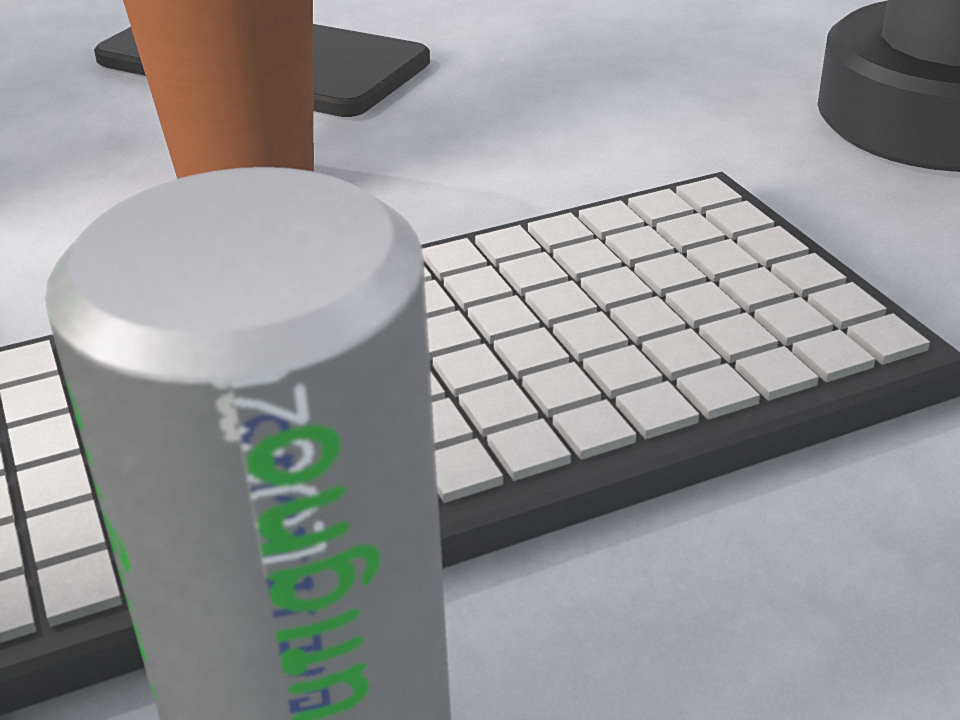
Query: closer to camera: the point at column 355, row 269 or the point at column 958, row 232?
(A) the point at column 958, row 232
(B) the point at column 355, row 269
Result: (B) the point at column 355, row 269
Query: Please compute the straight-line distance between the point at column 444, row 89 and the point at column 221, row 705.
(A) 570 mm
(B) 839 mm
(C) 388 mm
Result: (C) 388 mm
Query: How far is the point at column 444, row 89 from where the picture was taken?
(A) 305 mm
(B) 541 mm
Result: (B) 541 mm
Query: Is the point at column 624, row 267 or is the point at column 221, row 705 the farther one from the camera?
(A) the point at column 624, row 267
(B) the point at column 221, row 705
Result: (A) the point at column 624, row 267
